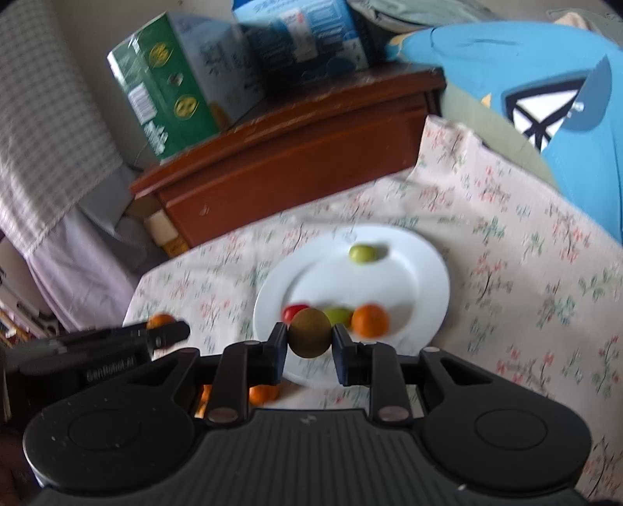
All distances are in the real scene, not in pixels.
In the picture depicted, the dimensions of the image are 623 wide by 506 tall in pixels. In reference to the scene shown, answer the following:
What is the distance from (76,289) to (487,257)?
783mm

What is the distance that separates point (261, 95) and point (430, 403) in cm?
63.1

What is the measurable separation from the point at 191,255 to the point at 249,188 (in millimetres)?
161

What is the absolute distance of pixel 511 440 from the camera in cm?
4.0

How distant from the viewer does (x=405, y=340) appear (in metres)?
0.228

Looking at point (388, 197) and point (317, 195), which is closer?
point (388, 197)

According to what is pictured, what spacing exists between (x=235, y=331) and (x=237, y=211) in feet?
0.656

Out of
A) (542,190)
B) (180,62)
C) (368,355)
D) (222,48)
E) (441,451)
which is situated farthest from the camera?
(222,48)

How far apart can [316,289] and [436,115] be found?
30.4 cm

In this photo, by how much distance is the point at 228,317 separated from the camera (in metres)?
0.340

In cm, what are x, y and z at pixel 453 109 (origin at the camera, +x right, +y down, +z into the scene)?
(19.6, -20.5, 31.6)

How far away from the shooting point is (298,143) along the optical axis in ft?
1.223

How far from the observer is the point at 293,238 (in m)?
0.400

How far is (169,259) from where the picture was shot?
0.656 m

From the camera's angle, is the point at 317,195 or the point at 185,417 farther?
the point at 317,195

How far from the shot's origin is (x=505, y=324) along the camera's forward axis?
205 mm

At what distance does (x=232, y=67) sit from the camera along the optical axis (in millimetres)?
410

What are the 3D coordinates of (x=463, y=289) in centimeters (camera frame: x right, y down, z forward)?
(15.0, 2.6, 25.1)

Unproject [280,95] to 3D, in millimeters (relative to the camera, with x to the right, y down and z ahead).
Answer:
(-53, -321, 490)

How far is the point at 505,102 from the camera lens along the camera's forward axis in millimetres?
197

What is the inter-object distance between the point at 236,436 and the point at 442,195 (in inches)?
15.20

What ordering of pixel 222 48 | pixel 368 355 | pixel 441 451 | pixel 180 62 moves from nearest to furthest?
pixel 441 451 < pixel 368 355 < pixel 180 62 < pixel 222 48
